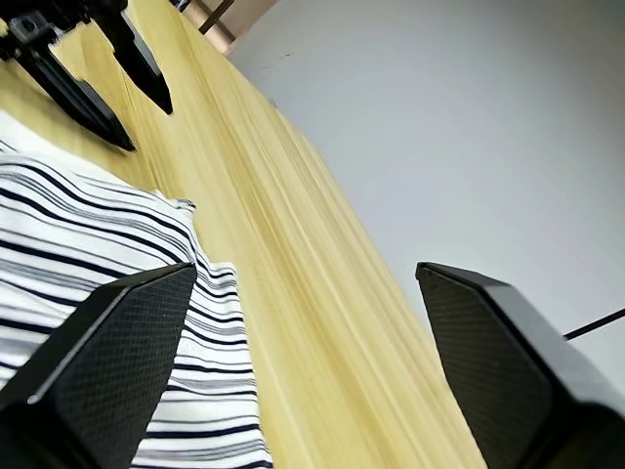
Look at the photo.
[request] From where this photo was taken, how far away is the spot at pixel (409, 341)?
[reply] 64.1 centimetres
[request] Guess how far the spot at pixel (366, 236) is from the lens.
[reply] 87.2 centimetres
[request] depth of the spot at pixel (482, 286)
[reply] 6.8 centimetres
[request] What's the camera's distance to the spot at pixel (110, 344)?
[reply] 6.0 centimetres
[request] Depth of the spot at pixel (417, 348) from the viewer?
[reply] 65.0 centimetres
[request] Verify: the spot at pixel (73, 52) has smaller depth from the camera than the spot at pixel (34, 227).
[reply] no
